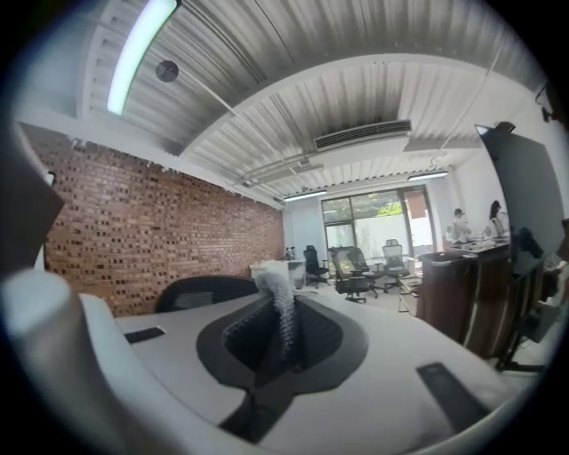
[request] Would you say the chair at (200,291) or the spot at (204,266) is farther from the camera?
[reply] Given the chair at (200,291) and the spot at (204,266), the farther one from the lens is the spot at (204,266).
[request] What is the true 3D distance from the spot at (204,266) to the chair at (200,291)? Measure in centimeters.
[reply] The segment joining the spot at (204,266) and the chair at (200,291) has a length of 211.8 centimeters.
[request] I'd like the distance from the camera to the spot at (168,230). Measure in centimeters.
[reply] The distance from the camera to the spot at (168,230) is 151.7 centimeters.
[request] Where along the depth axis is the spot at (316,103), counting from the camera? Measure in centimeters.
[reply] Measured from the camera, the spot at (316,103) is 126.8 centimeters away.
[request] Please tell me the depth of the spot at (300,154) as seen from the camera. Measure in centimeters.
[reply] The camera is separated from the spot at (300,154) by 212.8 centimeters.
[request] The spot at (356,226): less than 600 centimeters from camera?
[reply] yes
